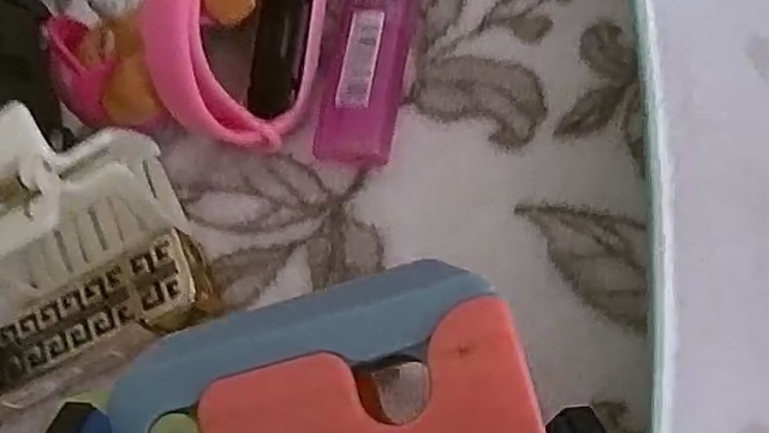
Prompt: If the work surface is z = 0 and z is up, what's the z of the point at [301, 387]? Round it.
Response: It's 6 centimeters up.

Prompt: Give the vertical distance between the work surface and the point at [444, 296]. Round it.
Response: Its height is 6 centimeters.

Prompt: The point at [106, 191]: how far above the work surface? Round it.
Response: Its height is 3 centimeters.

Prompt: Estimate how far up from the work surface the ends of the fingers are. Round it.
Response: The drop is 4 centimeters.

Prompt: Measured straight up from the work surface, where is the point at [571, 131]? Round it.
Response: Its height is 0 centimeters.

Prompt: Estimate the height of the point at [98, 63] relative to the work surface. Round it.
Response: It's 3 centimeters up.

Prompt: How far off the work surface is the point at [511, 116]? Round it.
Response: Its height is 0 centimeters.

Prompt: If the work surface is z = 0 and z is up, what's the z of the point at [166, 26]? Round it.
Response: Its height is 5 centimeters.

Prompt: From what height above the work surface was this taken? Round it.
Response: The camera is at 17 centimeters.

